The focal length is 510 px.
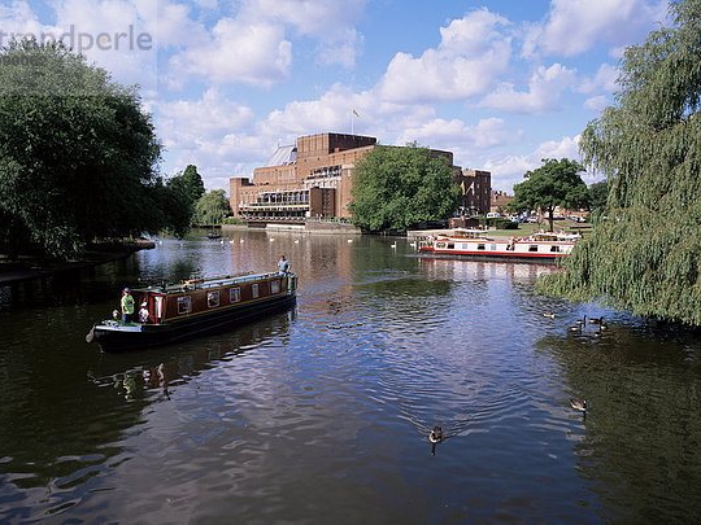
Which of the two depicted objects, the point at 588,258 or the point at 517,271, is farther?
the point at 517,271

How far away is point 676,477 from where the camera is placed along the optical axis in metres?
10.8

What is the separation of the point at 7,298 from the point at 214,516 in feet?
86.1

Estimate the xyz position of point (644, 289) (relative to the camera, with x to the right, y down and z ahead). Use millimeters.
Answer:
(10243, 951, 17797)

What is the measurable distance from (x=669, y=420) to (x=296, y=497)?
1019 cm

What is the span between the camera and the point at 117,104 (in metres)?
38.3

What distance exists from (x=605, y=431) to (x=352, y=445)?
6523 mm

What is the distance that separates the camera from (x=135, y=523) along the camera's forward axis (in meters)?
9.29

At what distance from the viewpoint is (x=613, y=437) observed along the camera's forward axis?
41.7 feet

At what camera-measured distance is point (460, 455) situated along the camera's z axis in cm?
1180

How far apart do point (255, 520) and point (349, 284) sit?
96.4 ft

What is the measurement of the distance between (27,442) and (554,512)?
11955mm

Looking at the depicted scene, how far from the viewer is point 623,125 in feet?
66.3

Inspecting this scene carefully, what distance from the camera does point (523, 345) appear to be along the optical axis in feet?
68.9

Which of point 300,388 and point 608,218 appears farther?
point 608,218

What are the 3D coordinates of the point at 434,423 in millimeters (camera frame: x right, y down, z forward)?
(2208, 4245, 13468)

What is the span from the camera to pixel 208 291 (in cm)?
2317

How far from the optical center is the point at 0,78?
3139 centimetres

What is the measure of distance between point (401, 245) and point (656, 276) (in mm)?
62057

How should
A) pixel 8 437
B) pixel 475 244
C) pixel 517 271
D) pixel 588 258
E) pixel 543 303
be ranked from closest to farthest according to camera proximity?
pixel 8 437 → pixel 588 258 → pixel 543 303 → pixel 517 271 → pixel 475 244

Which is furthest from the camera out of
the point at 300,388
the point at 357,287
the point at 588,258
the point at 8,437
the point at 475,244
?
the point at 475,244

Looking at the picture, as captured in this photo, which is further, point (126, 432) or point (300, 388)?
point (300, 388)

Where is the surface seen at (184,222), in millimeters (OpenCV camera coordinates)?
(-15338, -3726, 47344)
